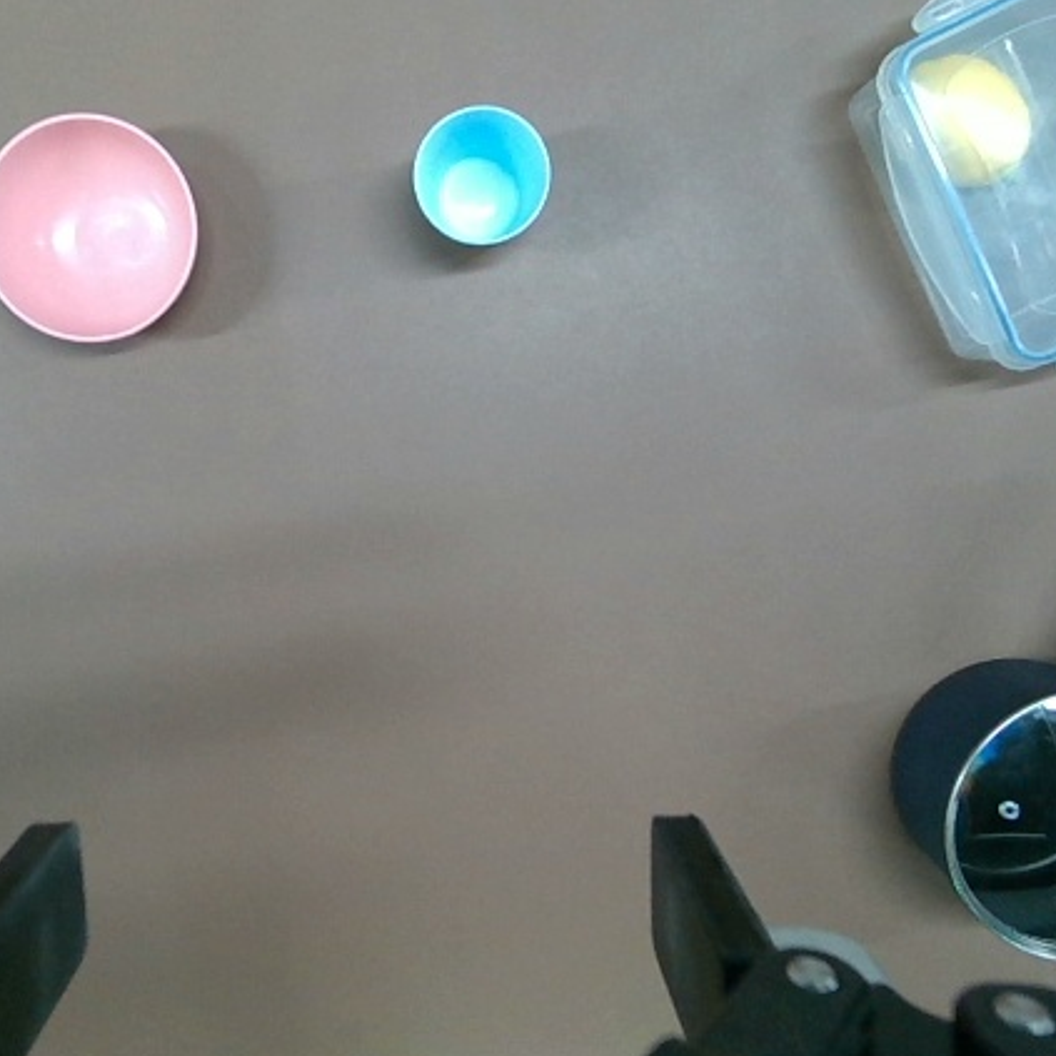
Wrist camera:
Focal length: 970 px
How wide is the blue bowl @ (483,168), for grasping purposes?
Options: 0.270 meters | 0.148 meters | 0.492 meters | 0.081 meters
0.081 meters
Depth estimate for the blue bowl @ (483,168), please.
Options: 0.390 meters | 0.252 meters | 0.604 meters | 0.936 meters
0.604 meters
